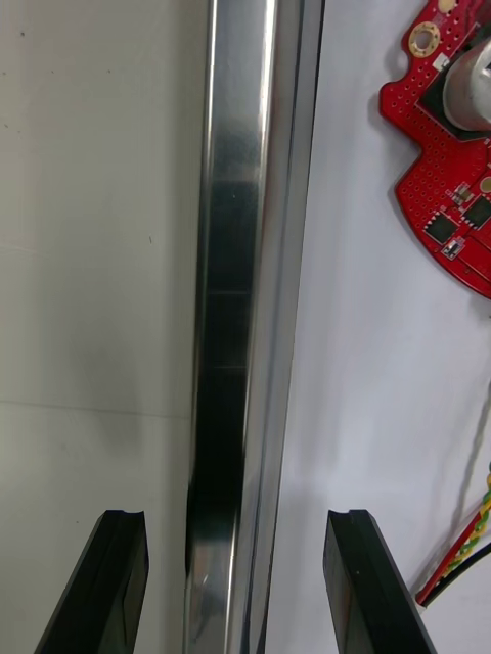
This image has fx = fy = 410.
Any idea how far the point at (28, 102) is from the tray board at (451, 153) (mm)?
97
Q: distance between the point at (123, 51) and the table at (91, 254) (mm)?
46
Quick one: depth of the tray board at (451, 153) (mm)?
89
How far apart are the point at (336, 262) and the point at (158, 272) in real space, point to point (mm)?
44
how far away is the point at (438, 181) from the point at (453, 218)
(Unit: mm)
9
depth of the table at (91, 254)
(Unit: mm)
101
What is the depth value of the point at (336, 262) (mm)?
100
